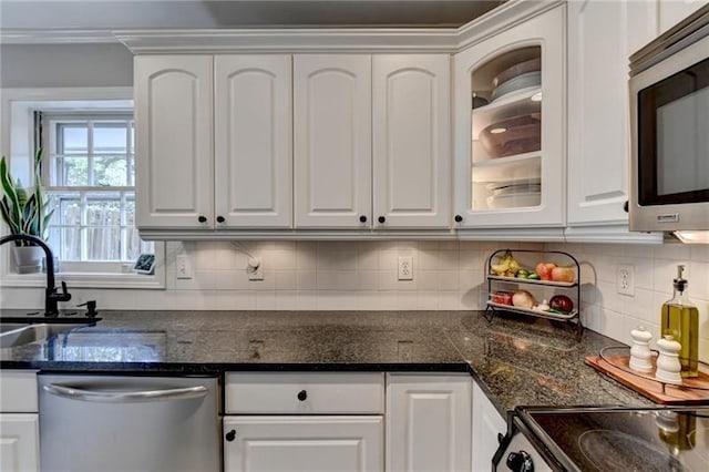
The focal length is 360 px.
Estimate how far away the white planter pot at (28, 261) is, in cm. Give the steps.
Edges: (13, 256), (44, 256)
True span ≈ 16.5 cm
Span in pixels = 44 - 13 = 31 px
Distance = focal length * true span / span in pixels = 360 * 16.5 / 31 = 191.6 cm
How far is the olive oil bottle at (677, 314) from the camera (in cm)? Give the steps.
Edges: (683, 265), (682, 377)
True span ≈ 32.0 cm
Span in pixels = sqrt((683 - 682)^2 + (377 - 265)^2) = 112 px
Distance = focal length * true span / span in pixels = 360 * 32.0 / 112 = 102.9 cm
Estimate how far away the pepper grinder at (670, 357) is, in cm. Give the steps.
Edges: (668, 335), (668, 383)
True span ≈ 13.0 cm
Span in pixels = 383 - 335 = 48 px
Distance = focal length * true span / span in pixels = 360 * 13.0 / 48 = 97.5 cm
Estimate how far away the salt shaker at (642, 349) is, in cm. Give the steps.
Edges: (641, 326), (641, 373)
True span ≈ 13.6 cm
Span in pixels = 373 - 326 = 47 px
Distance = focal length * true span / span in pixels = 360 * 13.6 / 47 = 104.2 cm
